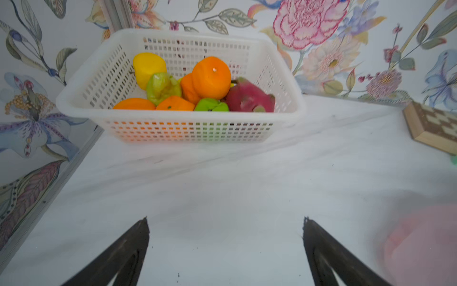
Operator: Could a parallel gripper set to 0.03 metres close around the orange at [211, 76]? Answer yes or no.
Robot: no
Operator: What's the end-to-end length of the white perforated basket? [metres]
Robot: Roughly 0.345 metres at its longest.
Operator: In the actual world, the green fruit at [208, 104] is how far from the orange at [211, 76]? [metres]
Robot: I'd say 0.047 metres.
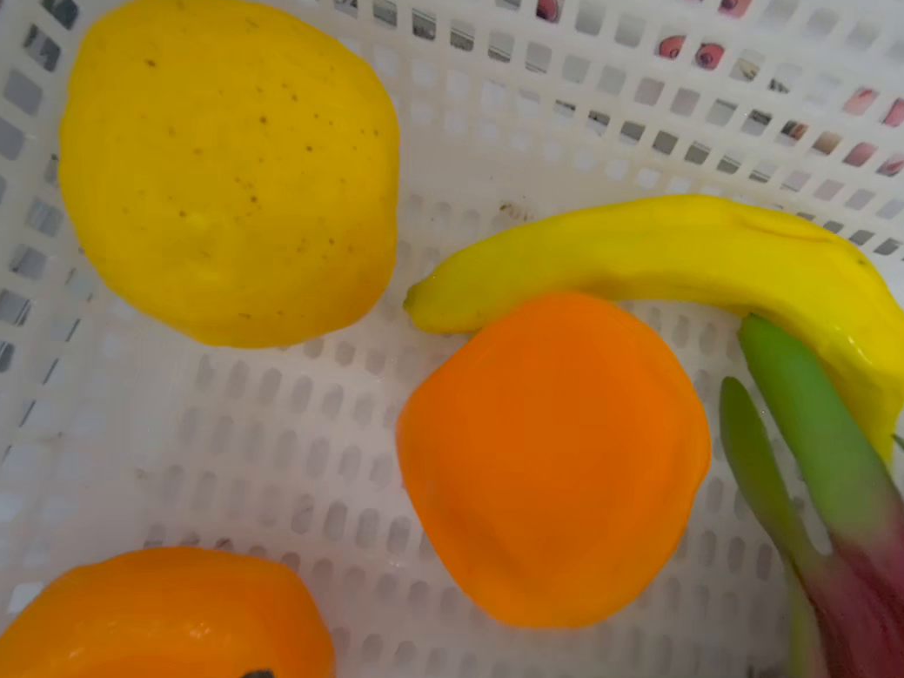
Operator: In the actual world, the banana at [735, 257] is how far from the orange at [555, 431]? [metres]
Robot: I'd say 0.075 metres.
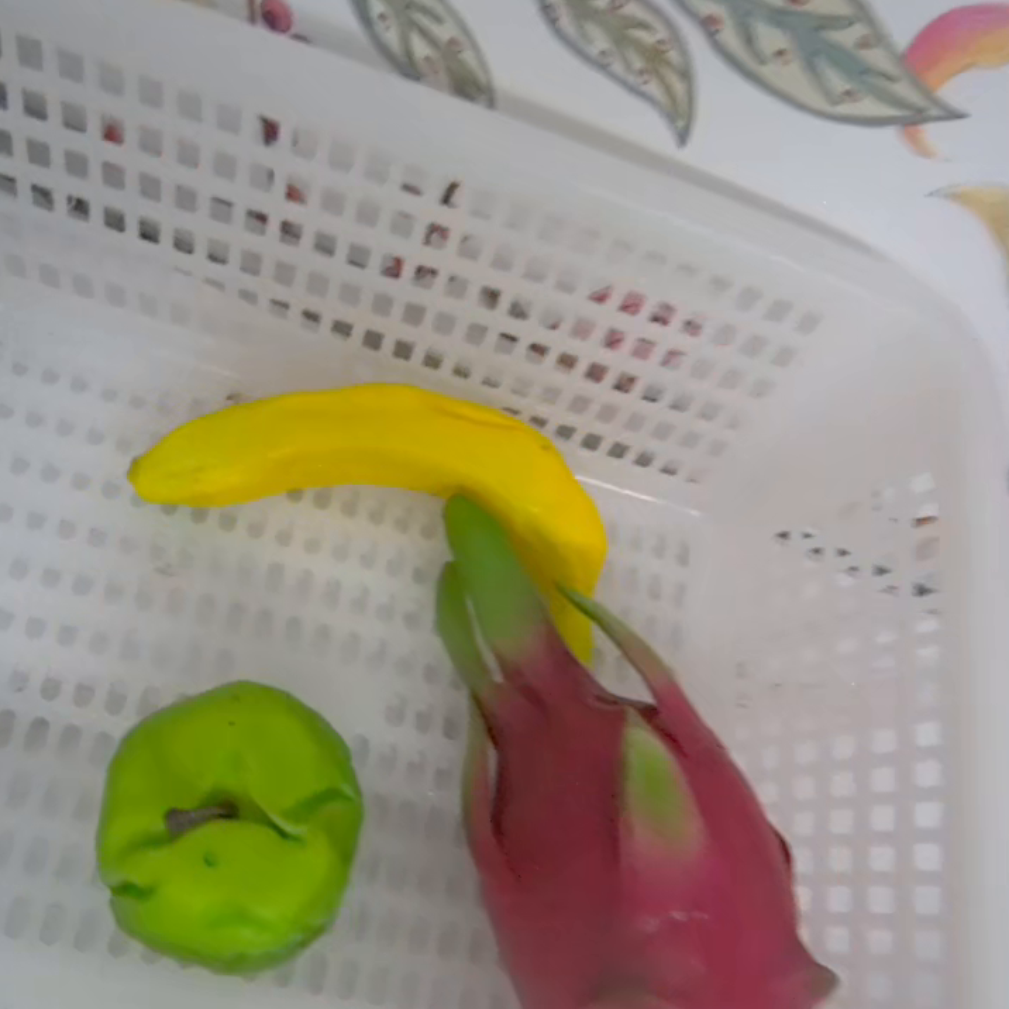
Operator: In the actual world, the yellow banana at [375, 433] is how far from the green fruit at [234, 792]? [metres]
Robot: I'd say 0.121 metres.
